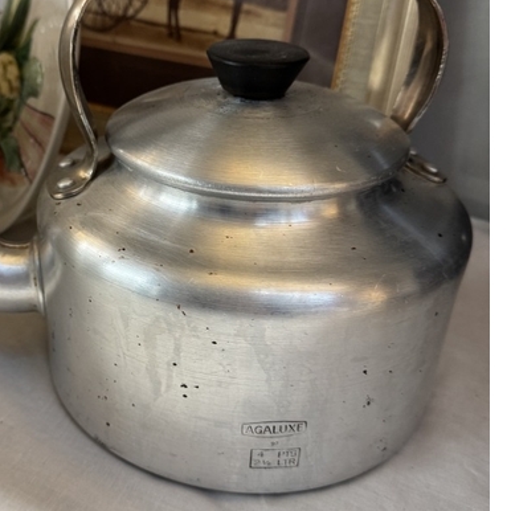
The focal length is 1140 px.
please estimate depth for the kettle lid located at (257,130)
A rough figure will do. It's 18in away.
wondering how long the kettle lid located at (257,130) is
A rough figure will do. Approximately 5in.
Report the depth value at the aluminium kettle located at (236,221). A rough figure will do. 18in.
